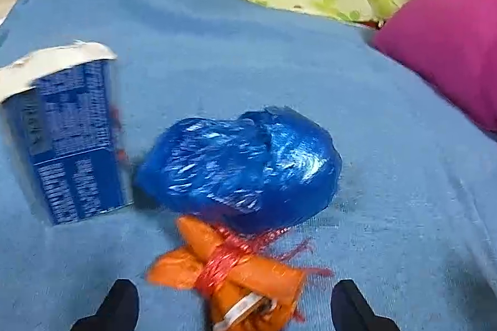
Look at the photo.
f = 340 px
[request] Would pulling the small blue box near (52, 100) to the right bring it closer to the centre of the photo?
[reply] yes
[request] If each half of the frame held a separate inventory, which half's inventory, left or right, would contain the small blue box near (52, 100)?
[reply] left
